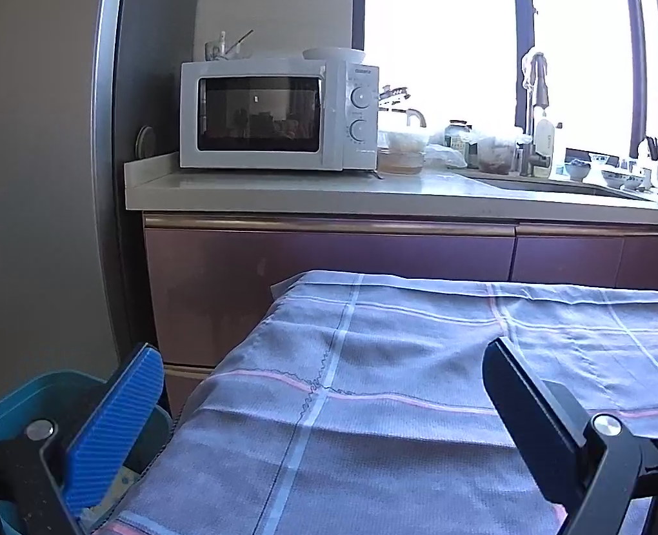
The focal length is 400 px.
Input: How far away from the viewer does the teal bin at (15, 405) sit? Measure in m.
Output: ~0.291 m.
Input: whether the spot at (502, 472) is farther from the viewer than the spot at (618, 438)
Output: Yes.
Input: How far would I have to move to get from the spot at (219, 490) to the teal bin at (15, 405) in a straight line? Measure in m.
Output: ~0.273 m.
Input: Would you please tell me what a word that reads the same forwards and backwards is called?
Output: It is called a palindrome.
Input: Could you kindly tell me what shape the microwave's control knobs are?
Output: Round
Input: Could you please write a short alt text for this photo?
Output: A robot gripper's view of a kitchen, with a checked cloth in front and a white microwave on the counter.
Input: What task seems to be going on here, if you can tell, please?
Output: The gripper's jaws are open near a spread-out cloth, perhaps to handle it, but the exact task isn't clear.
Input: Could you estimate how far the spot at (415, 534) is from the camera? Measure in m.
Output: ~0.173 m.
